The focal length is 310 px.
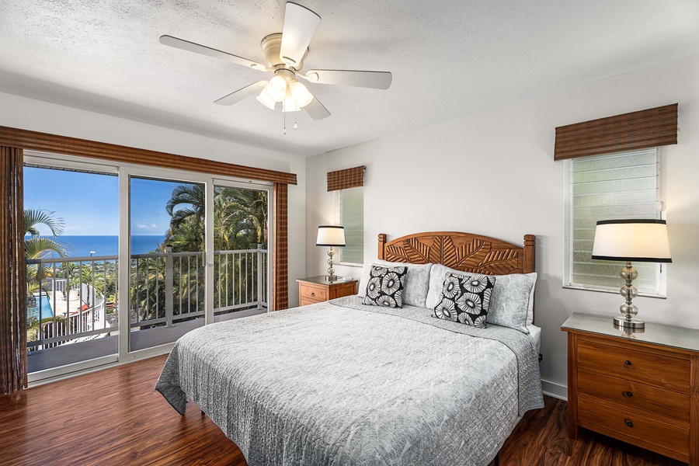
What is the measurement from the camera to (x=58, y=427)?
2225 mm

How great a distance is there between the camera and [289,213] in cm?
483

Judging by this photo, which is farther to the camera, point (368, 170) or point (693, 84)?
point (368, 170)

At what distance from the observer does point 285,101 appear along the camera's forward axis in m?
2.06

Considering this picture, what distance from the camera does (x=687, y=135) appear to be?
212 centimetres

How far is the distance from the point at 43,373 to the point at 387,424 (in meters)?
3.53

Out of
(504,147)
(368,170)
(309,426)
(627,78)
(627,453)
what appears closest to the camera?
(309,426)

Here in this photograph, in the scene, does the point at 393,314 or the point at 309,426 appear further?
the point at 393,314

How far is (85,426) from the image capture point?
2230 millimetres

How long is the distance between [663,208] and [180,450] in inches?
145

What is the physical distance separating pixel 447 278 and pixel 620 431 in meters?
1.42

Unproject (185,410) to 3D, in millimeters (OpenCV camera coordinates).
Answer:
(-1266, 1368, 2387)

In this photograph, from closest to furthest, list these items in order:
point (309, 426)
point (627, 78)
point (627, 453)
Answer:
point (309, 426), point (627, 453), point (627, 78)

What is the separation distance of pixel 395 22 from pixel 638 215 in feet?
7.34

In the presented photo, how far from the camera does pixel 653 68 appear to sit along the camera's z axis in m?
2.24

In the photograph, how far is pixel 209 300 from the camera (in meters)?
3.91

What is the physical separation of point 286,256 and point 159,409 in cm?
250

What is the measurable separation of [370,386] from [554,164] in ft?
7.93

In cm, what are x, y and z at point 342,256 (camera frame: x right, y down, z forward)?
(-10, 35, 456)

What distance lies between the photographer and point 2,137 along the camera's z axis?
2613 millimetres

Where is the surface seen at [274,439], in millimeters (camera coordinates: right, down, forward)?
(-326, 901, 1348)

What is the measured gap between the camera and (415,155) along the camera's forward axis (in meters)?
3.62

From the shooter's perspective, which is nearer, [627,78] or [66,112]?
[627,78]
